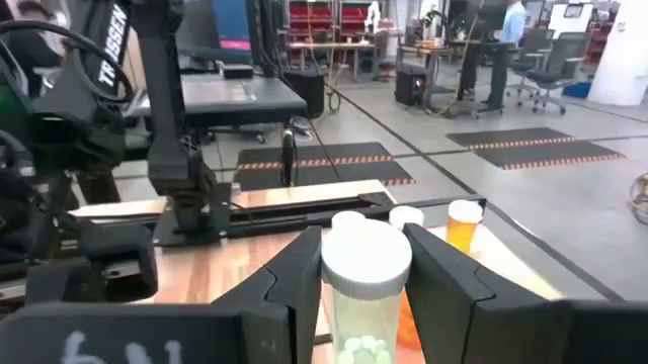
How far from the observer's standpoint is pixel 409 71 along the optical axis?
4.848 m

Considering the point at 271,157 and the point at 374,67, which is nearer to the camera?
the point at 271,157

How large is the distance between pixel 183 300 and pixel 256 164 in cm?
255.0

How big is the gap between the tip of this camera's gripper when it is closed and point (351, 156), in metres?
3.079

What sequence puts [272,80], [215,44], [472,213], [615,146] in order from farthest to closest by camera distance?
[615,146]
[272,80]
[215,44]
[472,213]

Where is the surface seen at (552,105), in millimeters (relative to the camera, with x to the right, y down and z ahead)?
(3499, -1210, 5075)

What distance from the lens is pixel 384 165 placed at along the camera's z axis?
3.001m

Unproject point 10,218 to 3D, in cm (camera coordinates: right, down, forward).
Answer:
(-19.9, 2.3, 20.2)

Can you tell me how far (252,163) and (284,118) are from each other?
2086 mm

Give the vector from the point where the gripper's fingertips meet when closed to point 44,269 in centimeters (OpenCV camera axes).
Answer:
(-17.9, 3.3, 8.2)

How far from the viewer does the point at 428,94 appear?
4.752 meters

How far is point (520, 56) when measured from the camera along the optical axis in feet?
15.852

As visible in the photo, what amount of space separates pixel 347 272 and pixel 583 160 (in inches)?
155.39

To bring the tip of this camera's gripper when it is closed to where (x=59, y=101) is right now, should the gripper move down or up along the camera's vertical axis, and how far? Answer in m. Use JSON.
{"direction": "up", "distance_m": 0.094}

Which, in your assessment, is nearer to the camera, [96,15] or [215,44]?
[96,15]

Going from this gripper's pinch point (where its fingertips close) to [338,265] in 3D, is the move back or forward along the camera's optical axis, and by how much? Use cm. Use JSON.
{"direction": "back", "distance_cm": 1.8}

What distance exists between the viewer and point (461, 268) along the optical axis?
2.88 inches

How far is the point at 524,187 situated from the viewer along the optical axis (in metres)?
2.613

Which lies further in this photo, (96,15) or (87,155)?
(96,15)

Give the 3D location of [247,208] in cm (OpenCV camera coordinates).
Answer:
(-16.0, 5.1, 64.3)

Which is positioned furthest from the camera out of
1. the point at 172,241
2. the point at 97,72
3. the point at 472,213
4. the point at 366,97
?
the point at 366,97

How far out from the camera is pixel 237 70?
1.257 meters

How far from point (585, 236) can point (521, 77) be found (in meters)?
4.263

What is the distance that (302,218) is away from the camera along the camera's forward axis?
2.049 ft

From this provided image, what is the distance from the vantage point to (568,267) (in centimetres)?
175.7

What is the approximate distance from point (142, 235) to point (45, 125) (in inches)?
5.51

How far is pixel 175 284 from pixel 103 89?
0.961ft
